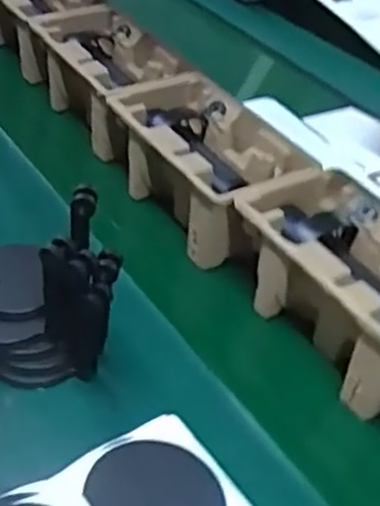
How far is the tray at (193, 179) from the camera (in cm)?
82.2
